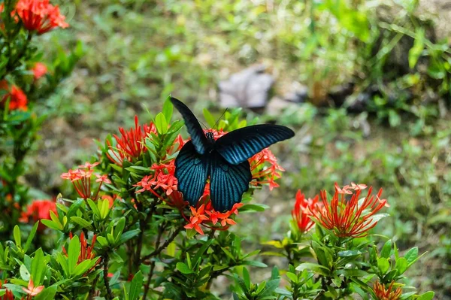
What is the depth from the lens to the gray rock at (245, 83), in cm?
237.2
